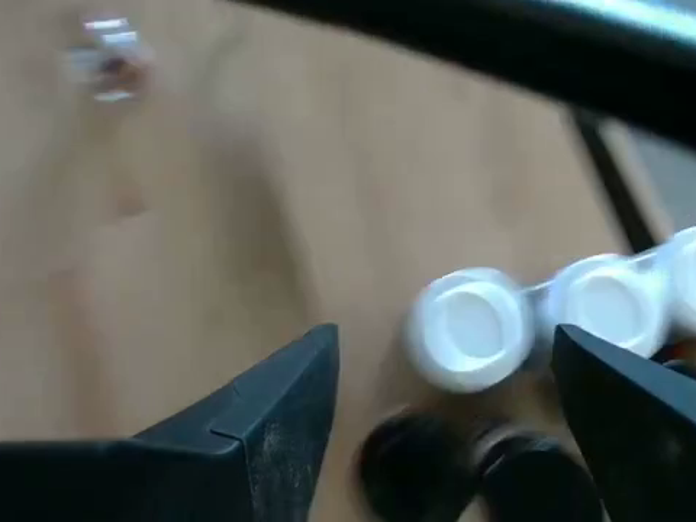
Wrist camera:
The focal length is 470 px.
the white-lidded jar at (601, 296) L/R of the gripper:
right
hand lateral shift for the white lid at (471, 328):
right: 15mm
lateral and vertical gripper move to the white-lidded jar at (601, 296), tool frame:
right: 66mm; down: 21mm
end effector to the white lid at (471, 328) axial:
64mm
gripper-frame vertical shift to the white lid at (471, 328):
down: 31mm
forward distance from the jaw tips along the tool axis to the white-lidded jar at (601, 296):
72mm
